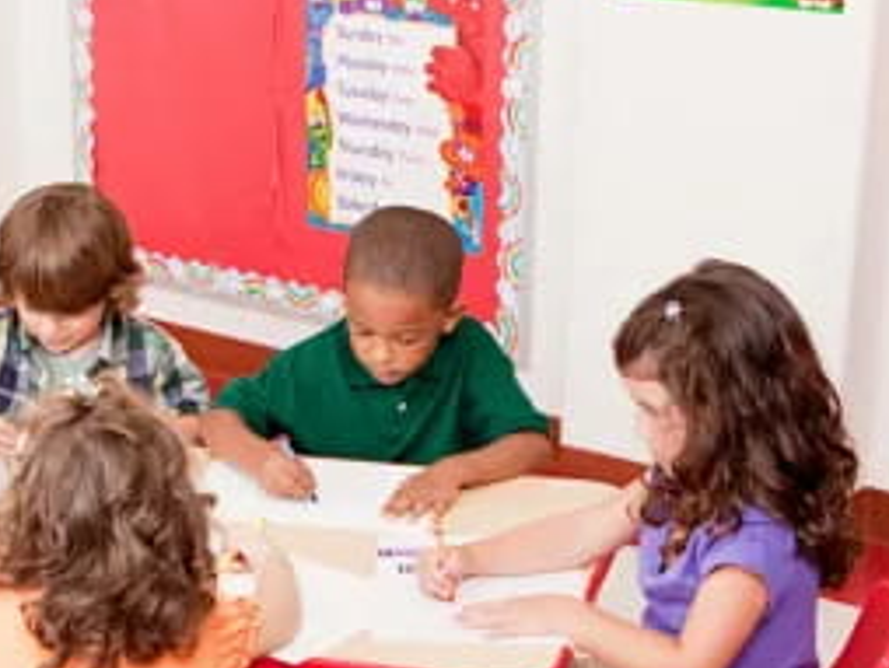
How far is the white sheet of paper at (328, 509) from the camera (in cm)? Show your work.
Opposite edges: (216, 508), (430, 523)
True size ≈ 27.0 cm
Size in pixels = sqrt((430 - 216)^2 + (523 - 508)^2) = 215 px
Focal length ≈ 2340 px
Depth = focal length * true size / size in pixels = 2340 * 27.0 / 215 = 293.9 cm
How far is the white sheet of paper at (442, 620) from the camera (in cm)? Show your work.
Opposite edges: (370, 598), (586, 597)
True size ≈ 24.5 cm
Size in pixels = sqrt((586 - 370)^2 + (598 - 597)^2) = 216 px
Depth = focal length * true size / size in pixels = 2340 * 24.5 / 216 = 265.4 cm
